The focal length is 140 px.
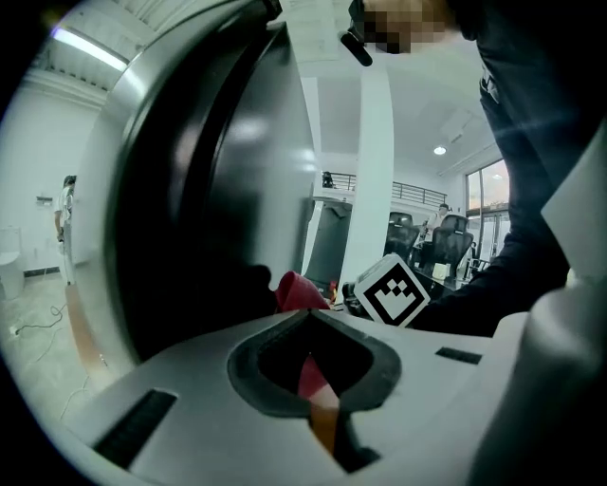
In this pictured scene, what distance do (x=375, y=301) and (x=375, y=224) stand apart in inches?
29.71

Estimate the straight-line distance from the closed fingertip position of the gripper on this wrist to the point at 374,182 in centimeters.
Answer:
88.5

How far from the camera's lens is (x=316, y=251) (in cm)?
134.0

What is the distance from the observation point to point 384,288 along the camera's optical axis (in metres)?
0.143

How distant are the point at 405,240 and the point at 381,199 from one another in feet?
3.984

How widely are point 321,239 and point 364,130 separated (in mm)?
947

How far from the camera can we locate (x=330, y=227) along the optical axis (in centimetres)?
131.0

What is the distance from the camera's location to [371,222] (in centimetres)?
80.6

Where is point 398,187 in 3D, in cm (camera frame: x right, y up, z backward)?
(436.0, 245.4, -591.5)

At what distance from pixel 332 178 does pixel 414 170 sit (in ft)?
12.861

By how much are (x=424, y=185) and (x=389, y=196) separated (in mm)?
7349

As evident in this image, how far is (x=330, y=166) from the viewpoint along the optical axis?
623.7 cm

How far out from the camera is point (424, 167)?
4.881m

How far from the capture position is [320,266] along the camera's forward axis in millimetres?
1330

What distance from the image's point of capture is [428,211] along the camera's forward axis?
18.421ft

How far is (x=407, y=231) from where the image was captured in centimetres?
160.2

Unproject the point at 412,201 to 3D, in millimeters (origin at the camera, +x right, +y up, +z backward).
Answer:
(4961, 1766, -5770)

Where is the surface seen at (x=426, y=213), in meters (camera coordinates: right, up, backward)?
(5.734, 1.249, -5.663)

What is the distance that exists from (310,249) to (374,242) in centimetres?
66.1
